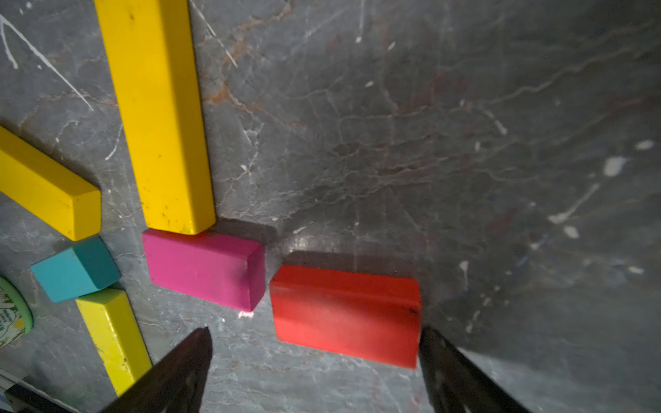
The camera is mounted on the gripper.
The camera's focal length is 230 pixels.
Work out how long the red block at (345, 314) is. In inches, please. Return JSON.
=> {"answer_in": 2.3}
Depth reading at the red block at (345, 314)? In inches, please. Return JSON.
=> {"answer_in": 3.6}
